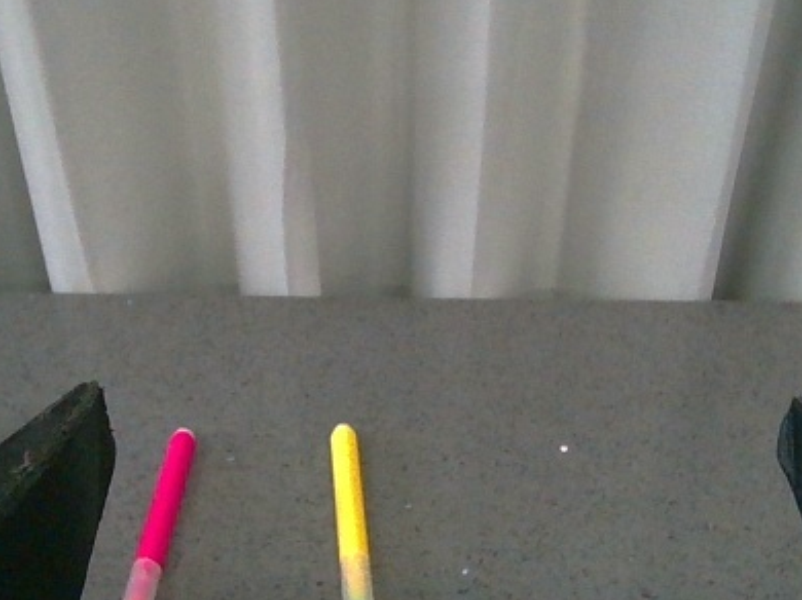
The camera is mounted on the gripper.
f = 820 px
[request] how far left right up down to get on the pink pen
[reply] Translate 4.7 inches to the left and 11.3 inches down.
[request] Forward distance along the tool axis, fingertips to the pink pen?
[reply] Looks like 8.2 inches.
